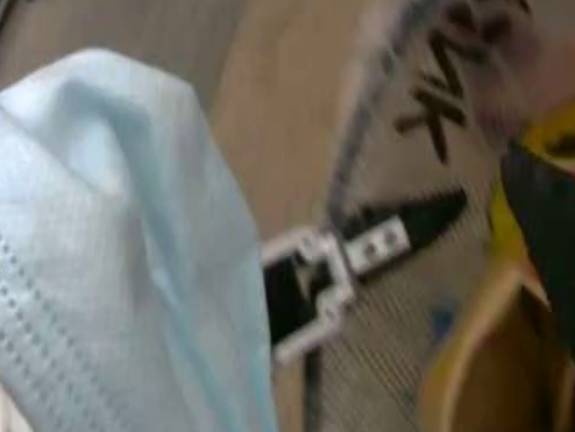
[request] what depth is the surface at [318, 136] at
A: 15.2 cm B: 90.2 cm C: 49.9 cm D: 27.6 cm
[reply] B
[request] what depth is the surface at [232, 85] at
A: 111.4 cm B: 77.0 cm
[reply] A
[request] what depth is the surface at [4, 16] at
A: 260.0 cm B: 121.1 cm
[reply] A
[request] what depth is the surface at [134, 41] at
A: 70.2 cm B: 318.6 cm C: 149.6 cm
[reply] C
